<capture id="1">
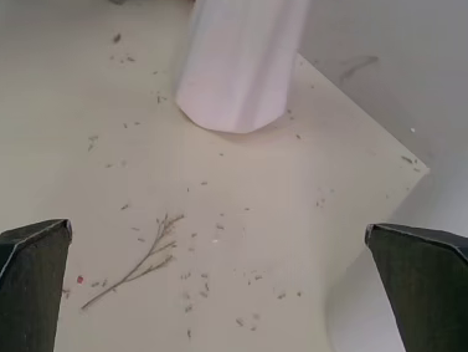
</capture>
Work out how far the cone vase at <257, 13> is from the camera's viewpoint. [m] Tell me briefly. That's 0.256 m.
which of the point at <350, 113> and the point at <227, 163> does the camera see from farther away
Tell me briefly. The point at <350, 113> is the more distant one.
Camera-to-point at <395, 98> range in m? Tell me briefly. Somewhere near 0.385 m.
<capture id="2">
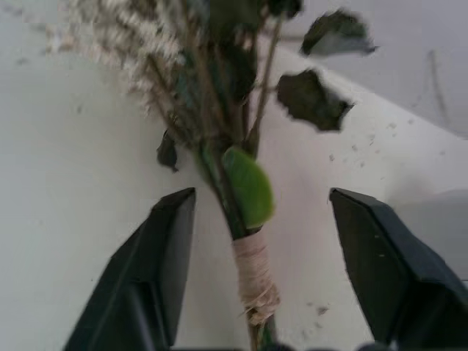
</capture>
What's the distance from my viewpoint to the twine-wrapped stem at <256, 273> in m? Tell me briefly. 0.107 m or so.
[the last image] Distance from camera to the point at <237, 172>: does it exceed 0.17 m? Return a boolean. false
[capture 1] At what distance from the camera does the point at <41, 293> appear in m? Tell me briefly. Approximately 0.081 m.
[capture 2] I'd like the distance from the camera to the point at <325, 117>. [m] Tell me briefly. Around 0.107 m.
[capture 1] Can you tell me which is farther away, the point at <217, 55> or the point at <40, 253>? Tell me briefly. It's the point at <217, 55>.
